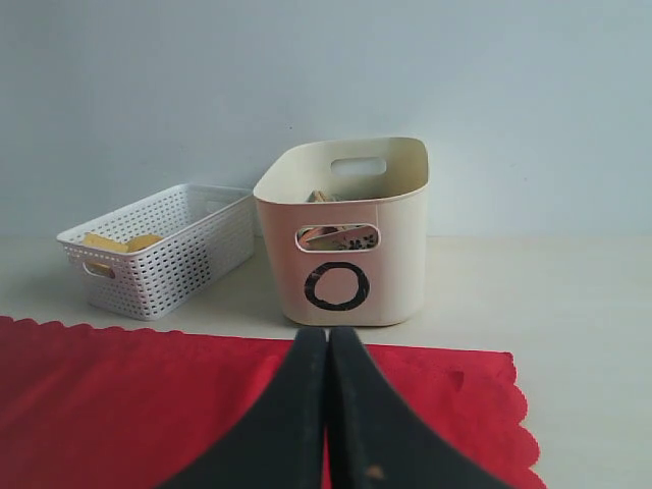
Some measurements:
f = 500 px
depth to the point at (x=91, y=175) (metres) ... 0.799
depth to the point at (x=151, y=142) (metres) ... 0.751
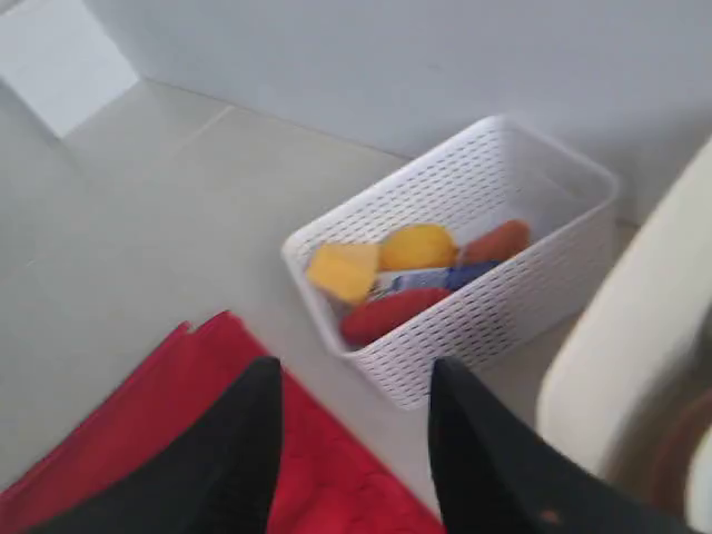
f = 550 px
depth to the point at (x=447, y=69) (metres) ... 0.447
depth to the point at (x=32, y=405) (metres) ... 0.582
